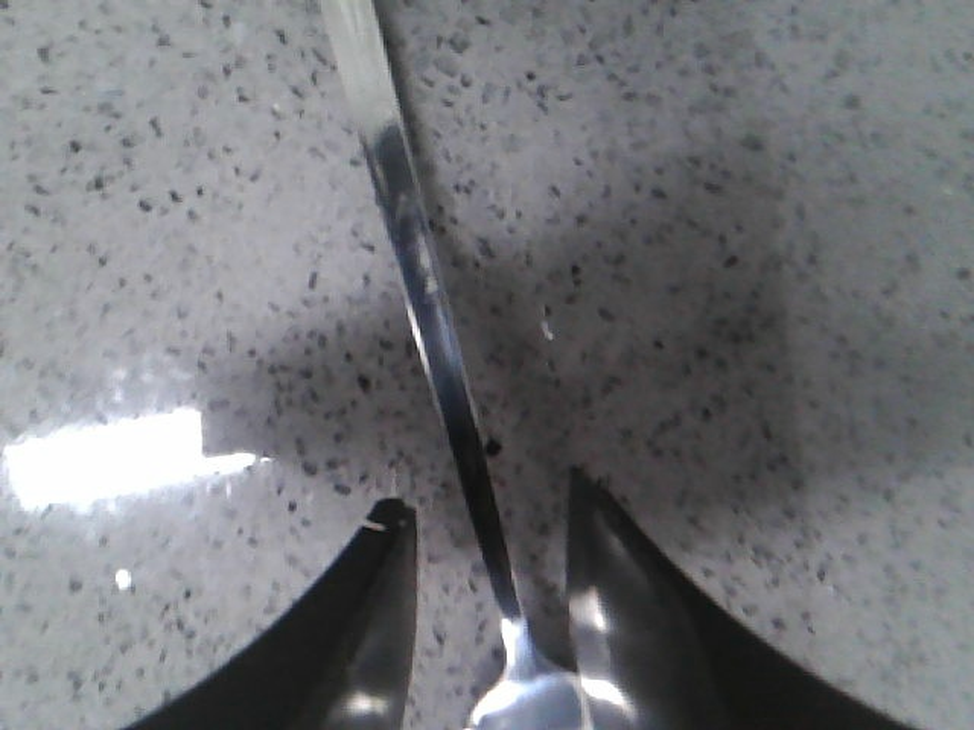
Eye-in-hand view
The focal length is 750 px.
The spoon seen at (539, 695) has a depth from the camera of 0.150 m.
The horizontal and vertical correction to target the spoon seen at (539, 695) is 0.008 m to the right and 0.046 m down.
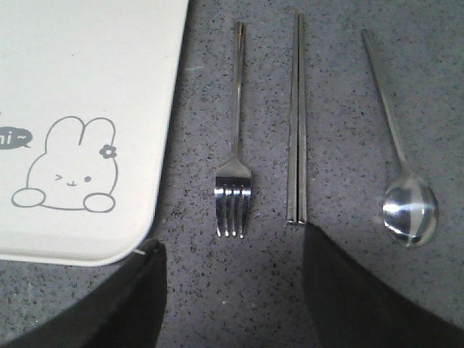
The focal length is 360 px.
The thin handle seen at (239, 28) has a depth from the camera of 0.304 m.
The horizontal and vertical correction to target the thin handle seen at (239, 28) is 0.004 m to the right and 0.073 m up.
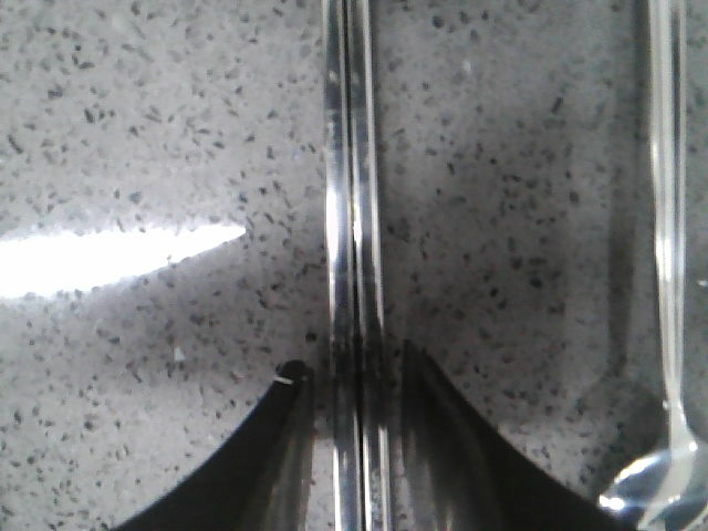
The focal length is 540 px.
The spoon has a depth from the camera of 0.142 m.
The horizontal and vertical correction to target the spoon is 0.077 m to the right and 0.037 m down.
